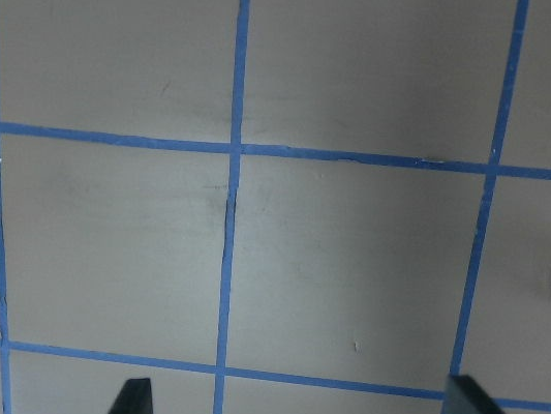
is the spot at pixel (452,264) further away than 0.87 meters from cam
Nope.

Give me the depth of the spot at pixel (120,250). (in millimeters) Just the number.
484

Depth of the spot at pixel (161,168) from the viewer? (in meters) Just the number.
0.464

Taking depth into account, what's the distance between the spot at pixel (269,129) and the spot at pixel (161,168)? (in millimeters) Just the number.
111

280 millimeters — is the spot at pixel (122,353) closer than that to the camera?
Nope.

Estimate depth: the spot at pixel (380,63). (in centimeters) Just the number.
43.5

